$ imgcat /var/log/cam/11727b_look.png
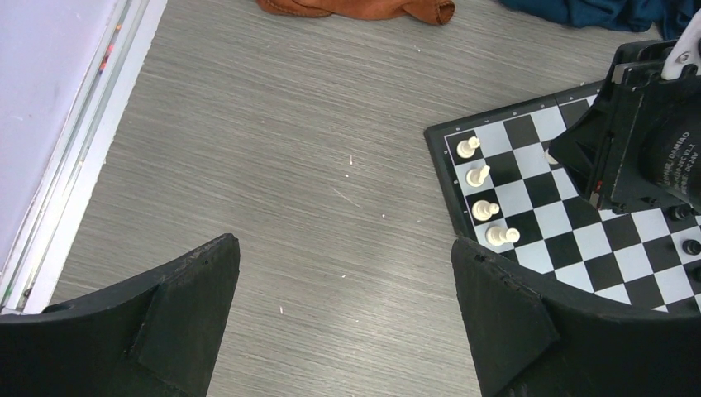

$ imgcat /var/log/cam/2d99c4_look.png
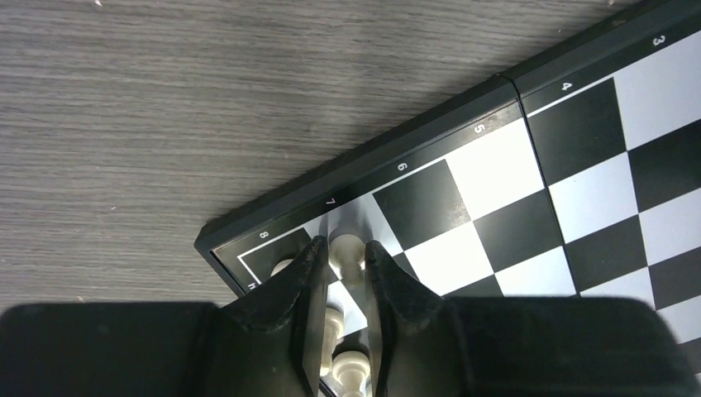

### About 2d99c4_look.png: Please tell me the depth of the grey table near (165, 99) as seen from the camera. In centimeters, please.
Close to 13.9 centimeters.

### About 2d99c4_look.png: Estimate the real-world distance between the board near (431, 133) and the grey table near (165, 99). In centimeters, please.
About 10.4 centimeters.

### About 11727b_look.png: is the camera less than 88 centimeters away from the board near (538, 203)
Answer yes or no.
Yes

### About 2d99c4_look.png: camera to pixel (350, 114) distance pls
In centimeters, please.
14.5 centimeters from the camera.

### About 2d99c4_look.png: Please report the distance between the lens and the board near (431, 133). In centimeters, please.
Close to 13.3 centimeters.

